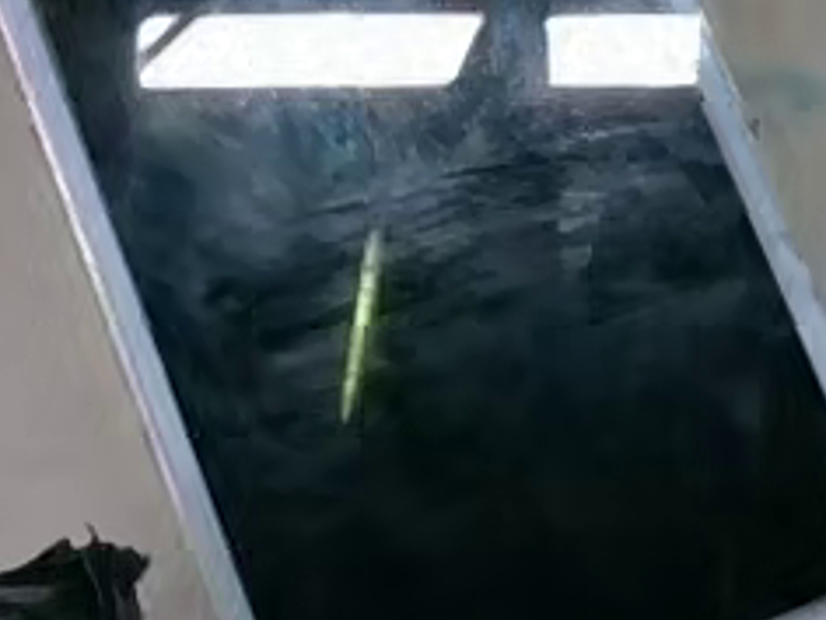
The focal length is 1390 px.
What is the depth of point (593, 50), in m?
0.115
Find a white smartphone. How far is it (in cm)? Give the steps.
Position in the image: (589, 614)
Opposite edges: (122, 355), (738, 114)
Size in pixels = √((738 − 122)² + (355 − 114)²) = 661 px
Physical size ≈ 5.4 cm
Distance from the camera = focal length × physical size / size in pixels = 1390 × 5.4 / 661 = 11.4 cm
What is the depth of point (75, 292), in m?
0.120
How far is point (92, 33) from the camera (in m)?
0.115
